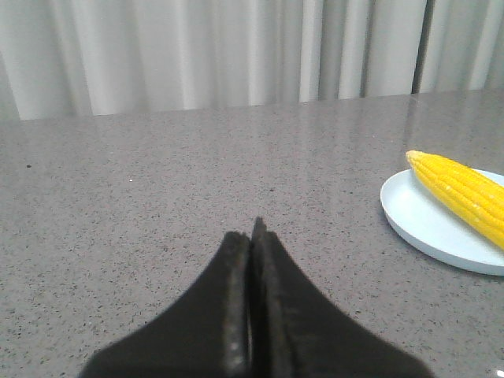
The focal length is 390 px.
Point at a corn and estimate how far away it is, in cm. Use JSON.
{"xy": [469, 193], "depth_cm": 38.8}
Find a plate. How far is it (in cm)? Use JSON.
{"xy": [422, 220], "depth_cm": 41.4}
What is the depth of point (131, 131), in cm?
68.0
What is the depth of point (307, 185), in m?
0.49
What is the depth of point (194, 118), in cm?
73.0
